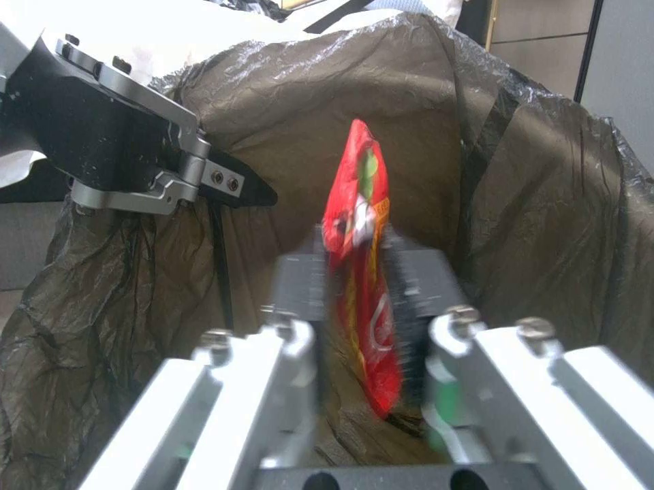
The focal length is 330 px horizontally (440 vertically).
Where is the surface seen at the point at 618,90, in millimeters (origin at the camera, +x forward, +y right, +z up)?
(878, 778, 312)

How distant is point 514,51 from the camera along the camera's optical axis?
1090 millimetres

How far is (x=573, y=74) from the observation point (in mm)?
961

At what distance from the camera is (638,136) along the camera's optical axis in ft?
2.835

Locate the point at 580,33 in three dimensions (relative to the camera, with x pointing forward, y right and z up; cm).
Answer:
(92.5, 71.2, 45.1)

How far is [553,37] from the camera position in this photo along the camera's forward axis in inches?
38.71

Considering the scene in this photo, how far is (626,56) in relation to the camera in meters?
0.850

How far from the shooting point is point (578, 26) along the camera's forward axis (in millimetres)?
924

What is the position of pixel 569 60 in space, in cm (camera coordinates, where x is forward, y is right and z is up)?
(96.3, 70.8, 41.1)

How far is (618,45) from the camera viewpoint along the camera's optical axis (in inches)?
33.81

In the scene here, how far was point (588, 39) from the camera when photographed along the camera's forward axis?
0.912 m

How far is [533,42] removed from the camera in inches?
40.84
